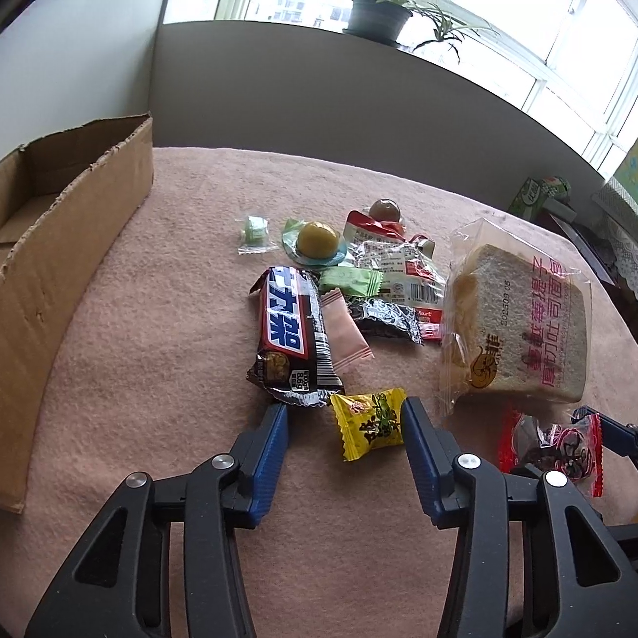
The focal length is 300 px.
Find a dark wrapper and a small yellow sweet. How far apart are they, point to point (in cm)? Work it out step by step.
Dark wrapper: at (293, 366), depth ≈ 12.1 cm
Small yellow sweet: at (317, 240), depth ≈ 18.3 cm
Difference in the image plane ≈ 7.0 cm
Depth difference = 18.3 - 12.1 = 6.2 cm
Total distance = √(difference in the image plane² + depth difference²) = √(7.0² + 6.2²) = 9.4 cm
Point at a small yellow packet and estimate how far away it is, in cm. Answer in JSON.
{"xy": [369, 419], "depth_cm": 11.7}
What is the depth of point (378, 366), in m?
0.15
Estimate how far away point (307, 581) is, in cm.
8.0
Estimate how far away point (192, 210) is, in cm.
18.7
